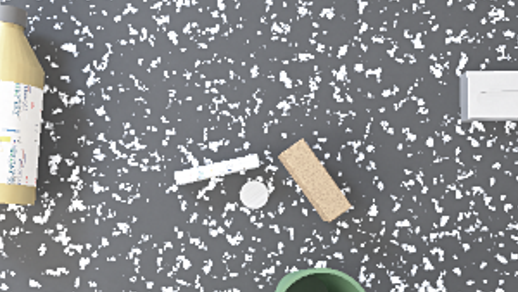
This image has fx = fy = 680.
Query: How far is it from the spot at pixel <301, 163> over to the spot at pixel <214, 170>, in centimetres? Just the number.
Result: 6.9
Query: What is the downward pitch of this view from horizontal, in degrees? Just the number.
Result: 84
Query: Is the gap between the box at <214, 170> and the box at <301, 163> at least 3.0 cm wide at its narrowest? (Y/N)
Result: N
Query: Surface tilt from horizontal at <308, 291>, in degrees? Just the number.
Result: 0
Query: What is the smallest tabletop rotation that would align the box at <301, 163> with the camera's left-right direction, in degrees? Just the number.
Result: 54
